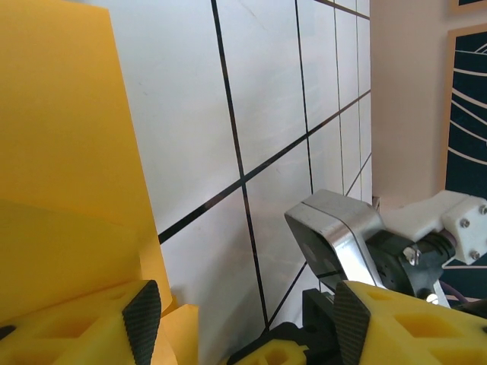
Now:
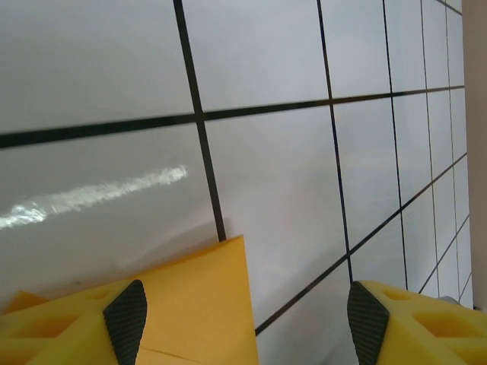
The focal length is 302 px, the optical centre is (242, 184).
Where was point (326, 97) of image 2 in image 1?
out of view
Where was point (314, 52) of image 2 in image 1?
out of view
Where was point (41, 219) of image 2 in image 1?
out of view
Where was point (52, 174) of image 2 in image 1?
out of view
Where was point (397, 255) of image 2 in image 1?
[291, 48]
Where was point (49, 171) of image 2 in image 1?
out of view
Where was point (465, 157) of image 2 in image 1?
[368, 21]
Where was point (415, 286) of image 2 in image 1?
[315, 113]
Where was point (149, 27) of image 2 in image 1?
out of view
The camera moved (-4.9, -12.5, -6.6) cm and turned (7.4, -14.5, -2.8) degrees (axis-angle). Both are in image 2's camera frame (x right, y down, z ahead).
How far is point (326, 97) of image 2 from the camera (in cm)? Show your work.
Same point in image 1: out of view, so can't triangulate
Depth: about 18.0 cm
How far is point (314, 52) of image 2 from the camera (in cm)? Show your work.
Same point in image 1: out of view, so can't triangulate
Depth: about 17.1 cm
